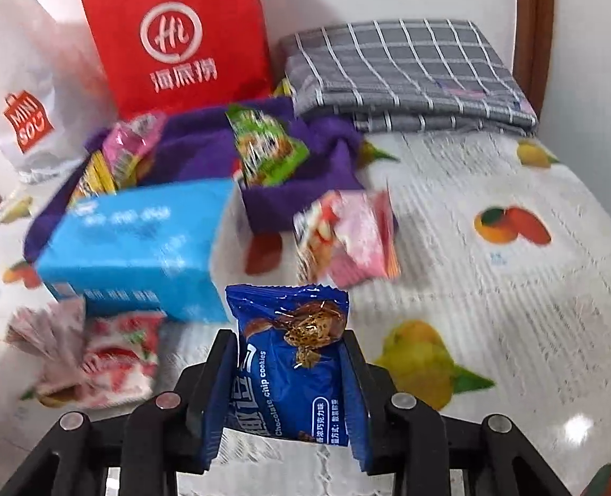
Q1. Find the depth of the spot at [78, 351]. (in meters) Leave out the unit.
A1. 0.178

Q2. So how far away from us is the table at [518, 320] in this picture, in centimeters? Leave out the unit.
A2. 18.6

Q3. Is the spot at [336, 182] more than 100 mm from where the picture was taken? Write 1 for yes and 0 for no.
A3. 1

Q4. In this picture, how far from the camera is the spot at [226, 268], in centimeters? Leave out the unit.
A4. 20.0

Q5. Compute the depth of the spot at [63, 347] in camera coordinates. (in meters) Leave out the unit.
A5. 0.173

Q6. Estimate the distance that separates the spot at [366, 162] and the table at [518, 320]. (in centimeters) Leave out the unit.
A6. 21.1

